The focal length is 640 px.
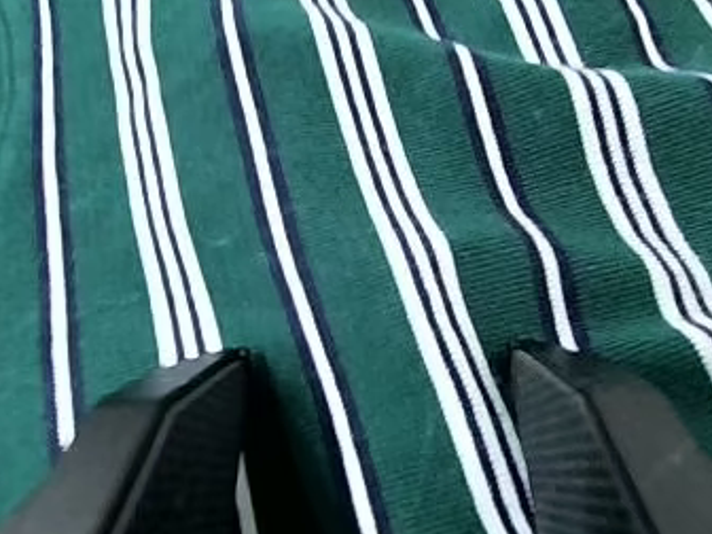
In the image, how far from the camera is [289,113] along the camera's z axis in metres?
0.12

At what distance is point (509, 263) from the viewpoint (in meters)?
0.10

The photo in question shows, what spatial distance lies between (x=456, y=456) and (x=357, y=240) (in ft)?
0.13

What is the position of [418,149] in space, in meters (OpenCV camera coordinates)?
(0.011, -0.021, 0.116)

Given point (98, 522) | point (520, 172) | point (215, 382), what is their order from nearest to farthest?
1. point (98, 522)
2. point (215, 382)
3. point (520, 172)

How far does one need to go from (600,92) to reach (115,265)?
9.2 cm

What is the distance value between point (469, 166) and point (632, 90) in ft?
0.11

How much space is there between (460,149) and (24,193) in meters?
0.08

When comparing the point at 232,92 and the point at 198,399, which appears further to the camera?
the point at 232,92

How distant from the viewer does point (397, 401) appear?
97mm

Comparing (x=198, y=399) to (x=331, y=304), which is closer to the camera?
(x=198, y=399)

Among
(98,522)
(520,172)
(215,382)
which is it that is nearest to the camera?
(98,522)

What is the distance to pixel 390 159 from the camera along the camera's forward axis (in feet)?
0.38

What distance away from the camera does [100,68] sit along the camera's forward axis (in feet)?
0.43

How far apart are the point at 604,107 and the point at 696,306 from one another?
0.04 meters

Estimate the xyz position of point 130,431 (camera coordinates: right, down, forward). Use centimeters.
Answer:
(-2.4, 1.8, 7.1)

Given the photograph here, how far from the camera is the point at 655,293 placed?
0.10 m

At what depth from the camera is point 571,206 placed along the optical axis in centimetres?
11.0

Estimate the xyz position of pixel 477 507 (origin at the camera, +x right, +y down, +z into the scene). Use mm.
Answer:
(17, 34, 88)

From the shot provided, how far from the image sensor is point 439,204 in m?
0.11

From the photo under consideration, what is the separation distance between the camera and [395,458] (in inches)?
3.68

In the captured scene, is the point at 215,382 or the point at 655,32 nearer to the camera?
the point at 215,382

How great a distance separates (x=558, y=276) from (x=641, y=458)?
0.145ft
